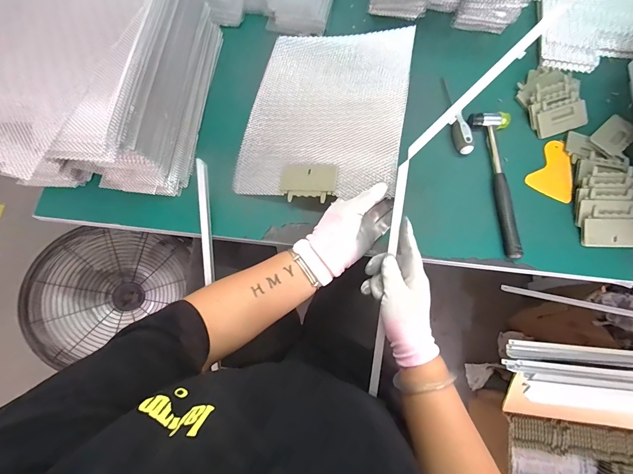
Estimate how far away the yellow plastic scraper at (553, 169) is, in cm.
50.6
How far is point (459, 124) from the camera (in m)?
0.515
